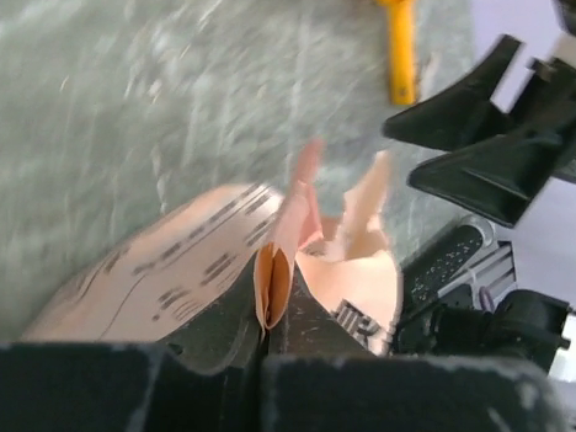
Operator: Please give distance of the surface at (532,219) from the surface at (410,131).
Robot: 50.2 centimeters
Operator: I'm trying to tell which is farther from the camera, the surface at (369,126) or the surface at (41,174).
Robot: the surface at (369,126)
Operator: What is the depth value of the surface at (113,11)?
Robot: 32.1 centimeters
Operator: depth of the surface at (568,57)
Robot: 32.9 centimeters
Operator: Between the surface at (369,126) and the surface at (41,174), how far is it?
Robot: 35.0 centimeters
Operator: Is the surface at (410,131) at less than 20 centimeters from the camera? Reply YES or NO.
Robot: NO
